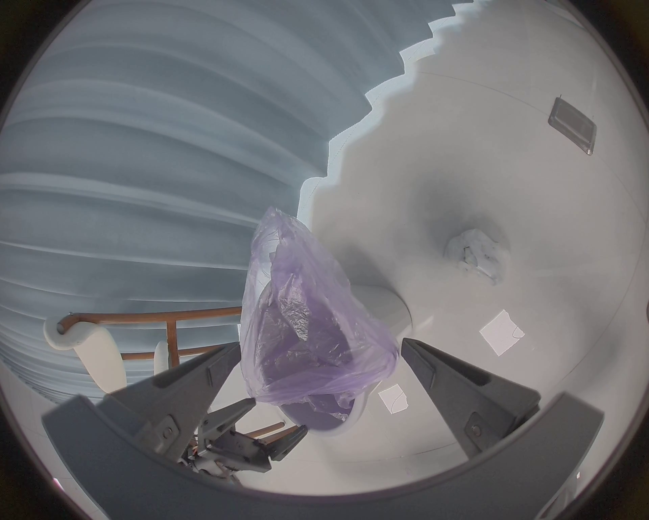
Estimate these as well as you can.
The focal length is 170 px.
(1) how far apart point (383, 196) and point (273, 118)
(in m) Leave out the unit.
Solution: 0.33
(2) Quick check: how far is point (480, 299) from point (317, 177)? (in m) Leave out the unit.
Solution: 0.55
(3) What distance is point (182, 197) from the camera at? (in m) Leave out the unit.
Solution: 0.32
(4) Along the viewing direction, how far away is point (383, 196)? (in m) Leave out the unit.
Solution: 0.40
(5) Are the camera and point (317, 177) separated by more than 0.41 m?
Solution: yes
